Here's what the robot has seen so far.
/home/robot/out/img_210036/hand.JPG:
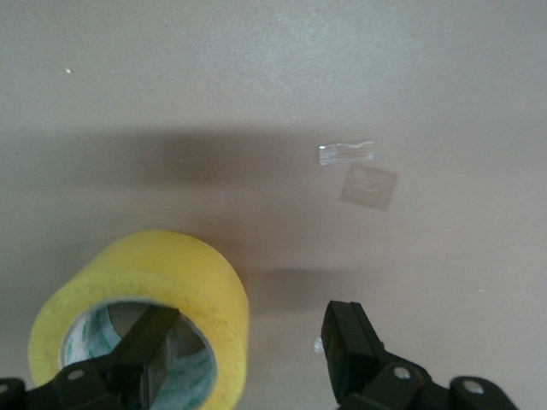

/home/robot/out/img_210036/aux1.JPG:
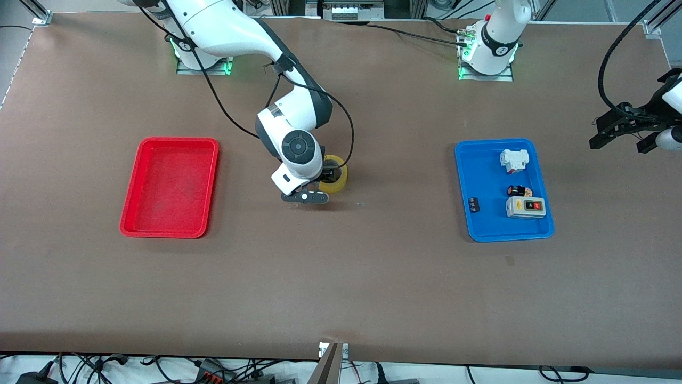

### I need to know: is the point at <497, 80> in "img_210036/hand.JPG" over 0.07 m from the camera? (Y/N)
Y

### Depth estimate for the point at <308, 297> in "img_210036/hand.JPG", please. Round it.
0.21 m

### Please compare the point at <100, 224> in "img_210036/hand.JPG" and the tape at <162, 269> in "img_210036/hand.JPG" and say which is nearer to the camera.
the tape at <162, 269> in "img_210036/hand.JPG"

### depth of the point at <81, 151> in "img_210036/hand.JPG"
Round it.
0.18 m

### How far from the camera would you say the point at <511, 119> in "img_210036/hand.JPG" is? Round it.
0.18 m

